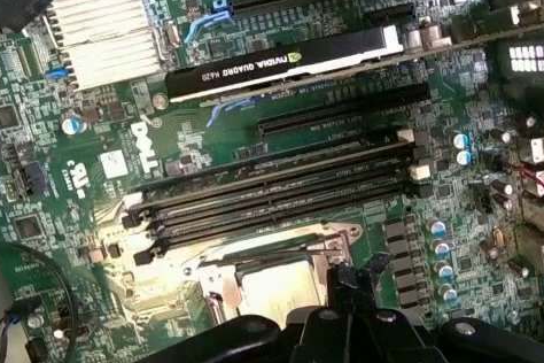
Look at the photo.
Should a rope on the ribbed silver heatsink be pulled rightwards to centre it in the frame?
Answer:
Yes.
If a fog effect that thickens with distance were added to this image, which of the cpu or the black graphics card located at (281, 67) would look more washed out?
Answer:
The cpu.
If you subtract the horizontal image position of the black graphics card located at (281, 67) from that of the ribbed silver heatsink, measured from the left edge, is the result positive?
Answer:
No.
